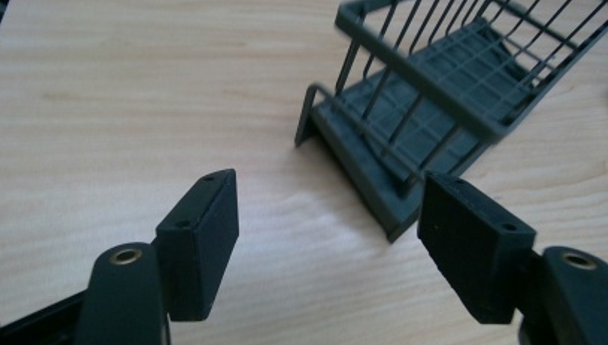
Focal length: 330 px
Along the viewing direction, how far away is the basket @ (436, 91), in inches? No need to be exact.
5

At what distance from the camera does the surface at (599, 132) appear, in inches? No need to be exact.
13

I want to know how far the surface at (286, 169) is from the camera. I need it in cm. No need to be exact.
22

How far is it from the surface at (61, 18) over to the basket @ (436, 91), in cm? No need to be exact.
29

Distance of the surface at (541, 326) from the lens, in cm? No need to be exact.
6

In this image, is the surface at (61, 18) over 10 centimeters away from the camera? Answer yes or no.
yes

